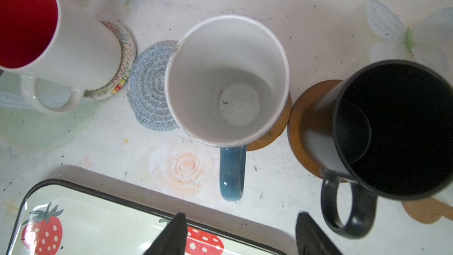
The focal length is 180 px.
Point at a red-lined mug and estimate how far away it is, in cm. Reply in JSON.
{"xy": [72, 53], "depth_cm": 18.1}
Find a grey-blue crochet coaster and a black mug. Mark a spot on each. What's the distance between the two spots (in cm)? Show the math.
Grey-blue crochet coaster: at (147, 98), depth ~ 23.9 cm
Black mug: at (384, 131), depth ~ 17.6 cm
Gap across the image ~ 26.2 cm
Depth gap = 23.9 - 17.6 = 6.3 cm
Distance = sqrt(gap across the image**2 + depth gap**2) = sqrt(26.2**2 + 6.3**2) = 26.9 cm
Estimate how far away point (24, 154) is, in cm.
25.3
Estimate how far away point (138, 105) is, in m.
0.239
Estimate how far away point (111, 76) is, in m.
0.235
